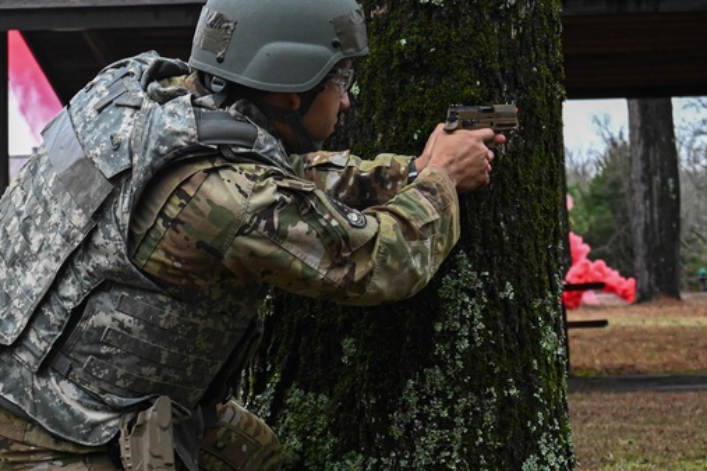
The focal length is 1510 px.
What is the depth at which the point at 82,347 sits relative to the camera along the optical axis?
3.19m

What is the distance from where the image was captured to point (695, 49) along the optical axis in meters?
13.4

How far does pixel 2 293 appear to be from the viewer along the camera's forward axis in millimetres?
3285

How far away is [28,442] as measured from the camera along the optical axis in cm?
323

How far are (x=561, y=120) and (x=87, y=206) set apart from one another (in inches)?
50.6

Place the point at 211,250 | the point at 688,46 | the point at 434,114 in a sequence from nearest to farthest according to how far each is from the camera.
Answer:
1. the point at 211,250
2. the point at 434,114
3. the point at 688,46

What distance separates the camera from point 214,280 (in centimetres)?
317

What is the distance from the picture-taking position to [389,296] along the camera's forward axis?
10.4ft

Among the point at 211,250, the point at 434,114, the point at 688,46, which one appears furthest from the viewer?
the point at 688,46

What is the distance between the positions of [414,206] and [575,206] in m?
40.0

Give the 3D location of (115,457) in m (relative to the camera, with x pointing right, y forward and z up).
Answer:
(-0.50, 3.20, -0.47)

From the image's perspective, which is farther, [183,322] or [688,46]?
[688,46]

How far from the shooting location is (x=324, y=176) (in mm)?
3393

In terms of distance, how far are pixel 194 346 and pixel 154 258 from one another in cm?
25

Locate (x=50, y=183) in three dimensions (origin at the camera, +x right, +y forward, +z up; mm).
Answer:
(-641, 3256, 110)

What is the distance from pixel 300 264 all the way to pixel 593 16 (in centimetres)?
885

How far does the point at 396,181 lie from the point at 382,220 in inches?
11.8

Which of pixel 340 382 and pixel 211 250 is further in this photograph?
pixel 340 382

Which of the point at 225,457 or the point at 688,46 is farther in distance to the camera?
the point at 688,46

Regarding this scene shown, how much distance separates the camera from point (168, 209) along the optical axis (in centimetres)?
305

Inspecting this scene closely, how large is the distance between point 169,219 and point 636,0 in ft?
27.5

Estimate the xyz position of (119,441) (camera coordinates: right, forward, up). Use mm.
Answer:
(-484, 3151, -426)

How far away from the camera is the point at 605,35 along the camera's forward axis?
42.7 feet
